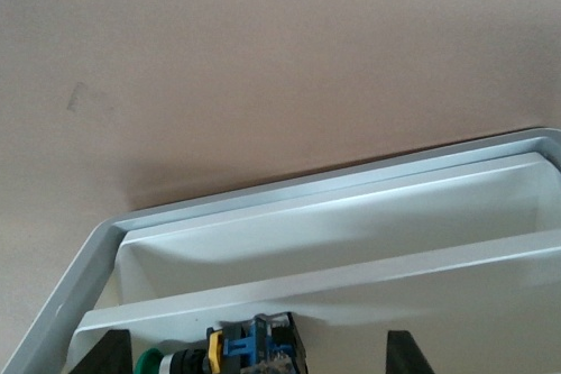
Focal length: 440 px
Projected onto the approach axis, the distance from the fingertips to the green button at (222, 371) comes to 2.5 centimeters.
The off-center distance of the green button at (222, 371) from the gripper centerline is 1.8 centimeters to the left.
